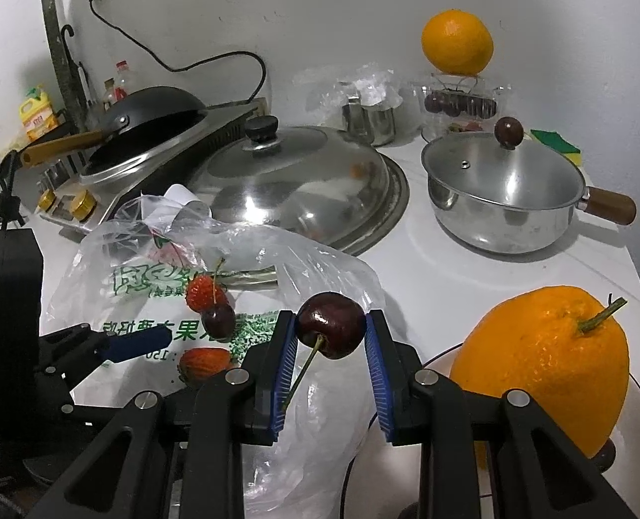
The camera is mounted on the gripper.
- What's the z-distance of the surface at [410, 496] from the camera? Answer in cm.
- 11.9 cm.
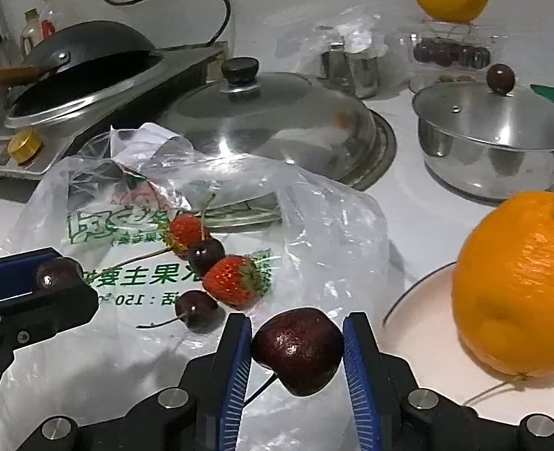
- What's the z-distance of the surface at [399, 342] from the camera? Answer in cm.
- 20.0 cm.
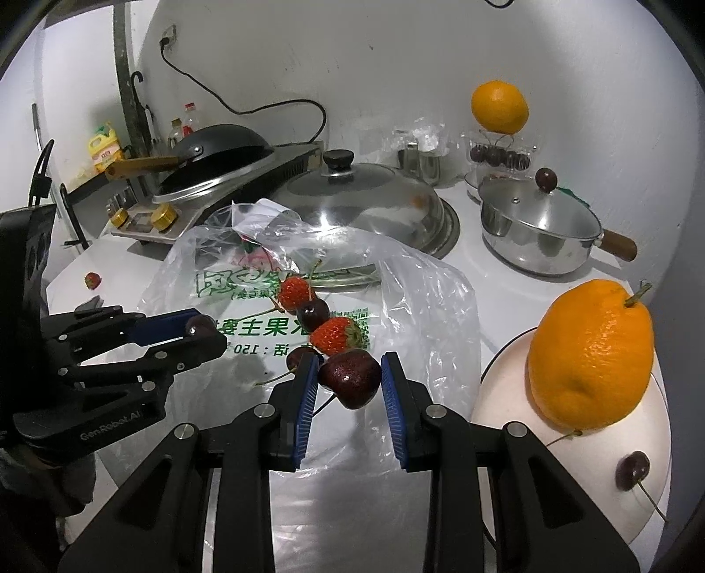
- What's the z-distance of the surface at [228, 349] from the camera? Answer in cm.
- 22.7 cm.
